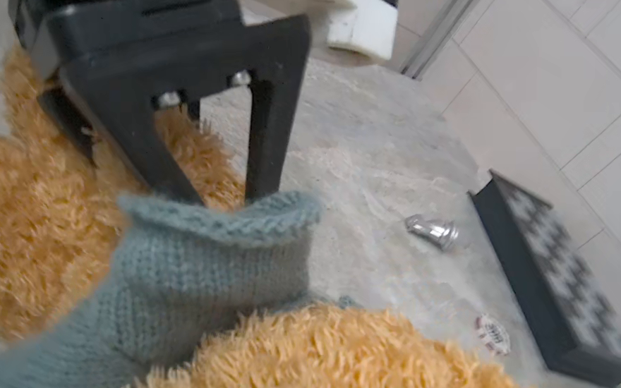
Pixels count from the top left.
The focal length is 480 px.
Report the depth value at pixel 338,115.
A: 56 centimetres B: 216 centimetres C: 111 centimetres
A
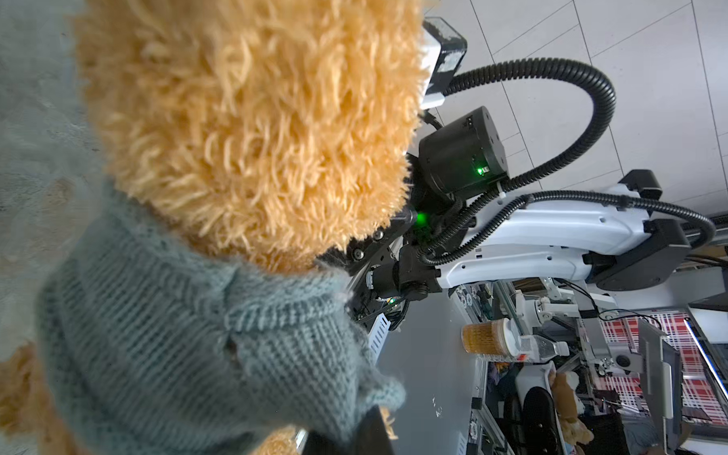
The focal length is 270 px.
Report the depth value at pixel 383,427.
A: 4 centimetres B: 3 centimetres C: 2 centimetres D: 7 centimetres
D
